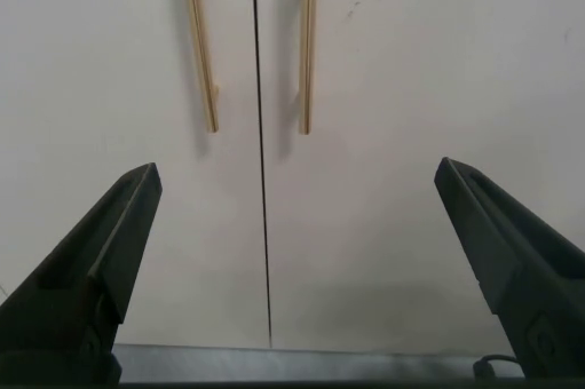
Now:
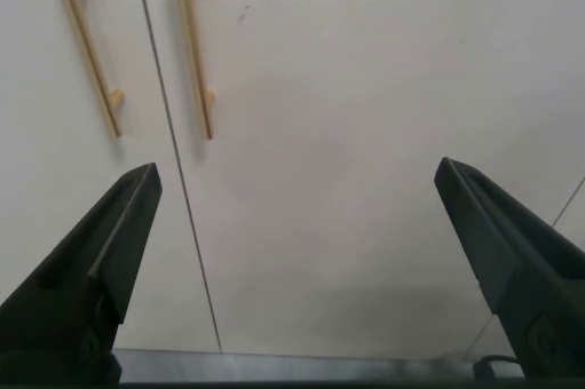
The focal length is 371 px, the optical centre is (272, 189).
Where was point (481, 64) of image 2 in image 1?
out of view
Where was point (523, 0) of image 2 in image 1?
out of view
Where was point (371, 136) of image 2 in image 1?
[463, 126]
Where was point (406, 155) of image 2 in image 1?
[494, 144]
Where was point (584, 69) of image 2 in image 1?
out of view
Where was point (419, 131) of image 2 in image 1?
[511, 120]
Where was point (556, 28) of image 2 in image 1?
out of view
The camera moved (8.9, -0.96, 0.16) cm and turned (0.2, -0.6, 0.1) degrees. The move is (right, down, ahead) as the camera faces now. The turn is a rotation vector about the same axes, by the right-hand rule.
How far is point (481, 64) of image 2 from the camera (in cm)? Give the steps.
Match in image 1: out of view, so can't triangulate
Depth by eye ~ 28.0 cm
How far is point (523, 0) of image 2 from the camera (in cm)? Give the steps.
Match in image 1: out of view, so can't triangulate
Depth by eye ~ 24.9 cm
